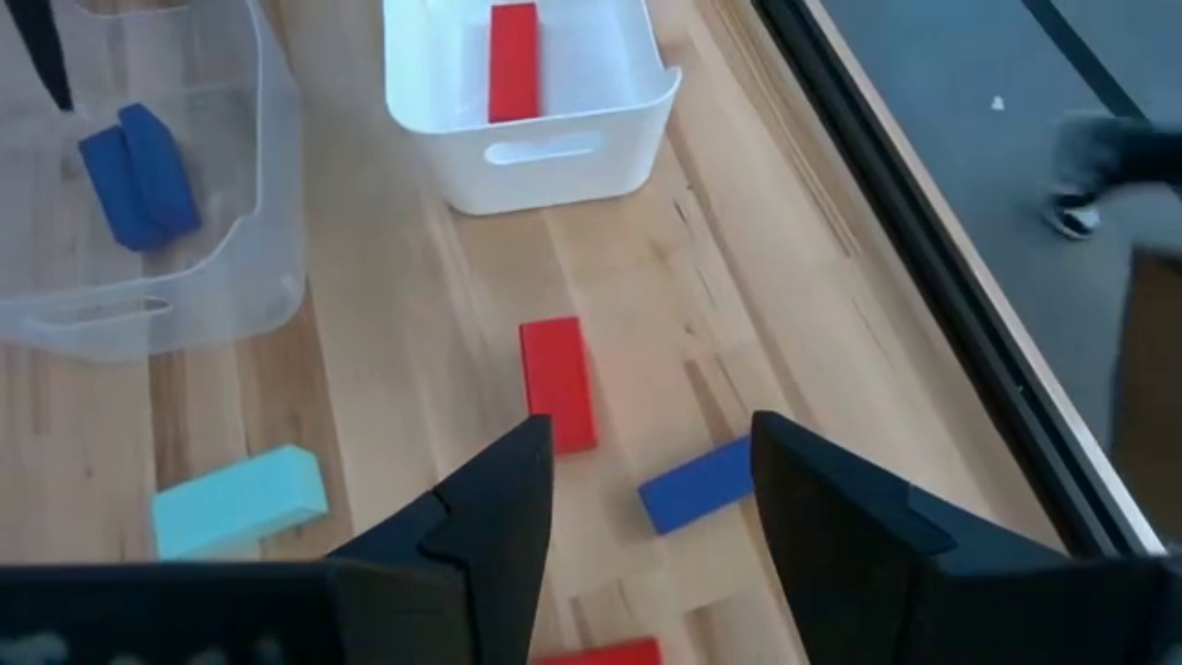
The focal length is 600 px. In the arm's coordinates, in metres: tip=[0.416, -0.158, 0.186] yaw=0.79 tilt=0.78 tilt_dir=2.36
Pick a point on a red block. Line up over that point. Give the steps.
Red block: at (551, 338)
Where the gripper would land: (626, 537)
Gap right in the image ≈ -0.036 m
Gap up in the image ≈ 0.088 m
Image right, in the arm's axes = (cos(yaw), sin(yaw)) = (cos(0.79), sin(0.79)) = (0.704, 0.710)
Image up, in the arm's axes = (-sin(yaw), cos(yaw)) = (-0.710, 0.704)
Move = gap right · image right + gap up · image up = -0.036 · (0.704, 0.710) + 0.088 · (-0.710, 0.704) = (-0.088, 0.036) m
Goal = tip + move = (0.416, -0.158) + (-0.088, 0.036) = (0.328, -0.122) m
Length of the move = √((-0.088)² + 0.036²) = 0.095 m
Lined up already (within 0.02 m)? 0.095 ≥ 0.02, so no
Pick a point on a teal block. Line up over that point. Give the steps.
Teal block: at (261, 495)
Where the gripper would land: (626, 537)
Gap right in the image ≈ -0.161 m
Gap up in the image ≈ 0.013 m
Image right, in the arm's axes = (cos(yaw), sin(yaw)) = (cos(0.79), sin(0.79)) = (0.704, 0.710)
Image up, in the arm's axes = (-sin(yaw), cos(yaw)) = (-0.710, 0.704)
Move = gap right · image right + gap up · image up = -0.161 · (0.704, 0.710) + 0.013 · (-0.710, 0.704) = (-0.123, -0.105) m
Goal = tip + move = (0.416, -0.158) + (-0.123, -0.105) = (0.293, -0.263) m
Length of the move = √((-0.123)² + (-0.105)²) = 0.162 m
Lined up already (within 0.02 m)? 0.162 ≥ 0.02, so no
